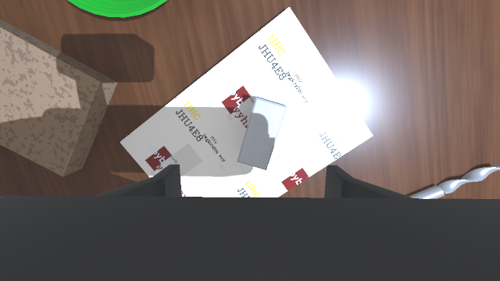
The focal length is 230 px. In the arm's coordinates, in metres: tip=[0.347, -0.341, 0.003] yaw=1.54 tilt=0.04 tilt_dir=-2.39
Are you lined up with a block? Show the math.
Block: pixel (262, 133)
Where the gripper would land: (255, 150)
Offset right in the image ≈ 0.005 m
Offset up in the image ≈ 0.015 m
Image right, in the arm's axes = (cos(yaw), sin(yaw)) = (cos(1.54), sin(1.54)) = (0.031, 1.000)
Image up, in the arm's axes = (-sin(yaw), cos(yaw)) = (-1.000, 0.031)
Move = offset right * image right + offset up * image up = 0.005 * (0.031, 1.000) + 0.015 * (-1.000, 0.031) = (-0.015, 0.005) m
Target = tip + move = (0.347, -0.341) + (-0.015, 0.005) = (0.332, -0.336) m
Length of the move = sqrt((-0.015)^2 + 0.005^2) = 0.016 m
Lined up (within 0.02 m)? 0.016 < 0.02, so yes
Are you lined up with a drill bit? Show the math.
Drill bit: pixel (455, 183)
Where the gripper would land: (255, 150)
Offset right in the image ≈ 0.189 m
Offset up in the image ≈ -0.037 m
Image right, in the arm's axes = (cos(yaw), sin(yaw)) = (cos(1.54), sin(1.54)) = (0.031, 1.000)
Image up, in the arm's axes = (-sin(yaw), cos(yaw)) = (-1.000, 0.031)
Move = offset right * image right + offset up * image up = 0.189 * (0.031, 1.000) + (-0.037) * (-1.000, 0.031) = (0.043, 0.188) m
Target = tip + move = (0.347, -0.341) + (0.043, 0.188) = (0.390, -0.153) m
Length of the move = sqrt(0.043^2 + 0.188^2) = 0.193 m
Lined up (within 0.02 m)? 0.193 >= 0.02, so no
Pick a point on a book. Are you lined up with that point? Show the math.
Book: pixel (224, 112)
Where the gripper would land: (255, 150)
Offset right in the image ≈ -0.030 m
Offset up in the image ≈ 0.029 m
Image right, in the arm's axes = (cos(yaw), sin(yaw)) = (cos(1.54), sin(1.54)) = (0.031, 1.000)
Image up, in the arm's axes = (-sin(yaw), cos(yaw)) = (-1.000, 0.031)
Move = offset right * image right + offset up * image up = -0.030 * (0.031, 1.000) + 0.029 * (-1.000, 0.031) = (-0.030, -0.029) m
Target = tip + move = (0.347, -0.341) + (-0.030, -0.029) = (0.317, -0.370) m
Length of the move = sqrt((-0.030)^2 + (-0.029)^2) = 0.042 m
Lined up (within 0.02 m)? 0.042 >= 0.02, so no
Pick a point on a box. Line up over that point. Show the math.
Box: pixel (48, 102)
Where the gripper would land: (255, 150)
Offset right in the image ≈ -0.181 m
Offset up in the image ≈ 0.038 m
Image right, in the arm's axes = (cos(yaw), sin(yaw)) = (cos(1.54), sin(1.54)) = (0.031, 1.000)
Image up, in the arm's axes = (-sin(yaw), cos(yaw)) = (-1.000, 0.031)
Move = offset right * image right + offset up * image up = -0.181 * (0.031, 1.000) + 0.038 * (-1.000, 0.031) = (-0.044, -0.180) m
Target = tip + move = (0.347, -0.341) + (-0.044, -0.180) = (0.303, -0.521) m
Length of the move = sqrt((-0.044)^2 + (-0.180)^2) = 0.185 m
Lined up before moving (within 0.02 m)? 0.185 >= 0.02, so no
